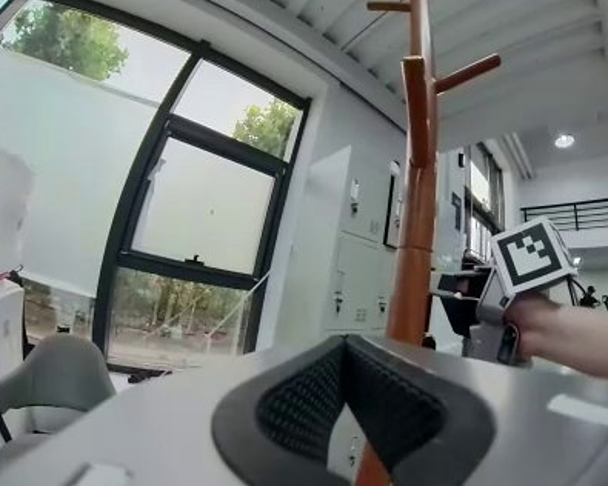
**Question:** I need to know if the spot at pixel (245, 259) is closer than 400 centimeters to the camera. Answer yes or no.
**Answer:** Yes

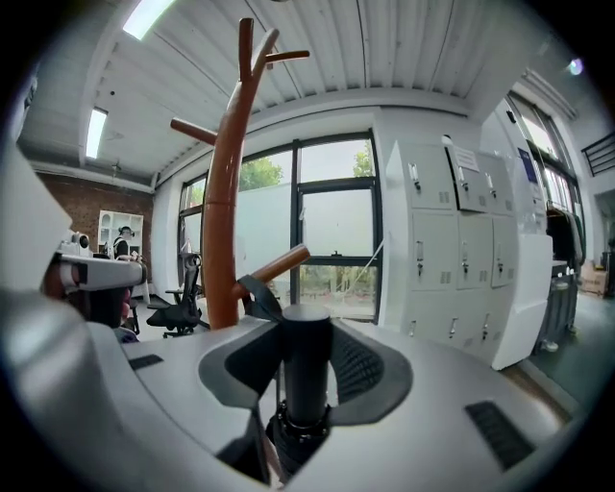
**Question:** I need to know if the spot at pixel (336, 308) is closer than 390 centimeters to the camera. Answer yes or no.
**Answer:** Yes

